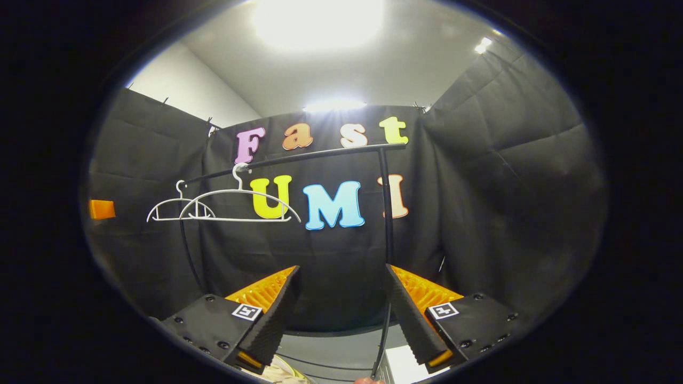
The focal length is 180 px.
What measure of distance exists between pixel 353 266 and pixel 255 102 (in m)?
3.060

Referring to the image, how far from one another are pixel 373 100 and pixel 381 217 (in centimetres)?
239.8

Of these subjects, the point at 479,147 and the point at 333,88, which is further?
the point at 333,88

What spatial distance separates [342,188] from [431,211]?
56.4 centimetres

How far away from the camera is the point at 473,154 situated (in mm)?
557

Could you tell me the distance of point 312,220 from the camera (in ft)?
3.191

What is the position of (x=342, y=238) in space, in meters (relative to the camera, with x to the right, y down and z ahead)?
(-0.002, 0.282, 0.963)

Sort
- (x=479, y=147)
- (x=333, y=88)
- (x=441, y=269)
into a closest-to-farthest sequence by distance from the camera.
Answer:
1. (x=479, y=147)
2. (x=441, y=269)
3. (x=333, y=88)

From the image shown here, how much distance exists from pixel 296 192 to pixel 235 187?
46.7 cm

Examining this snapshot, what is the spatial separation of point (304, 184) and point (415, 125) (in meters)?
0.921

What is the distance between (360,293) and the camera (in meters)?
0.947

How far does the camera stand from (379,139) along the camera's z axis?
1075 mm

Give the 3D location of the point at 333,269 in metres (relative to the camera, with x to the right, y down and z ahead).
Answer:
(-0.057, 0.500, 0.938)

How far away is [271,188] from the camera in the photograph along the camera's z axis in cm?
103.1

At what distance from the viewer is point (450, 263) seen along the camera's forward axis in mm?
724

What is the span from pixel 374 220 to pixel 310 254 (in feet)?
1.454

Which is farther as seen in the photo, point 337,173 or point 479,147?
point 337,173

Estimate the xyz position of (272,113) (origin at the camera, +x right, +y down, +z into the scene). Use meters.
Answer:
(-1.335, -1.799, 2.693)

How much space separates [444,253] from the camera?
83.5cm

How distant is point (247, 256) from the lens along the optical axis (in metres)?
0.915

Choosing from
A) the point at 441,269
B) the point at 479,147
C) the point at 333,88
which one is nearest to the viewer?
the point at 479,147

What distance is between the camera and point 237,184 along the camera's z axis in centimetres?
101.7

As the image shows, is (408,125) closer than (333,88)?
Yes
